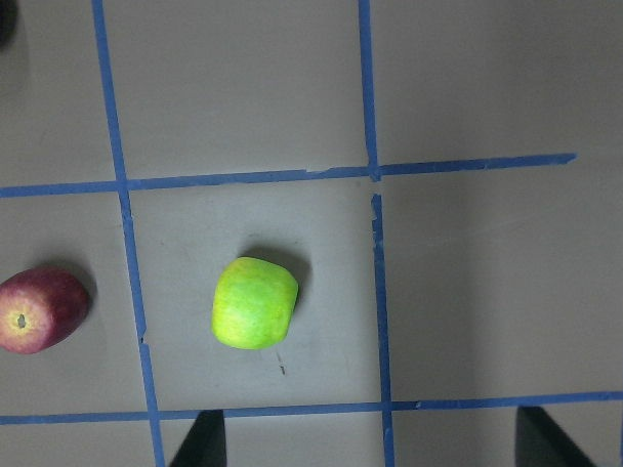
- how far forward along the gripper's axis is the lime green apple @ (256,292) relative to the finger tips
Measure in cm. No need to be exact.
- 23 centimeters
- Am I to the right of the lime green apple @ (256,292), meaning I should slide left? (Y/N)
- Y
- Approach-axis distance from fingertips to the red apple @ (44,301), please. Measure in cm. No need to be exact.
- 25 centimeters
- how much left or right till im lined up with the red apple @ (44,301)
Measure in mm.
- left by 264 millimeters
